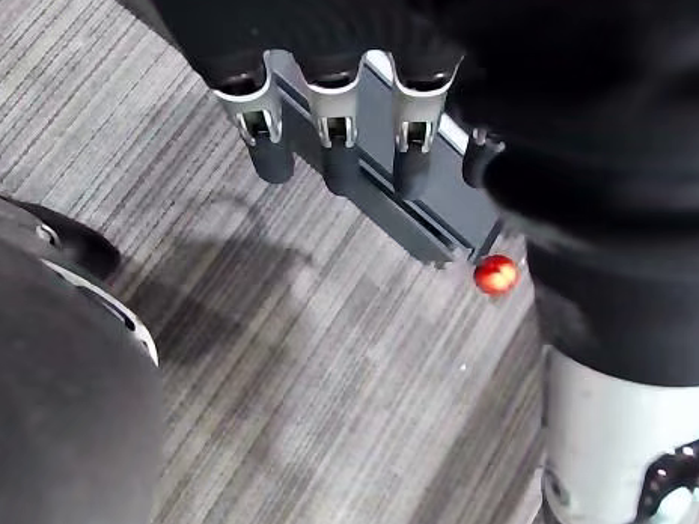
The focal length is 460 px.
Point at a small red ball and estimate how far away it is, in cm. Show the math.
Location: (494, 276)
Opposite edges: (480, 290), (511, 260)
Apparent size = sqrt((511 - 480)^2 + (290 - 260)^2) = 43 px
Real size ≈ 6.2 cm
Distance = focal length * real size / apparent size = 460 * 6.2 / 43 = 66.3 cm
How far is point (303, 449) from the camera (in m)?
0.618
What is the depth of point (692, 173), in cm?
5.5
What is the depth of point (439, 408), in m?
0.693
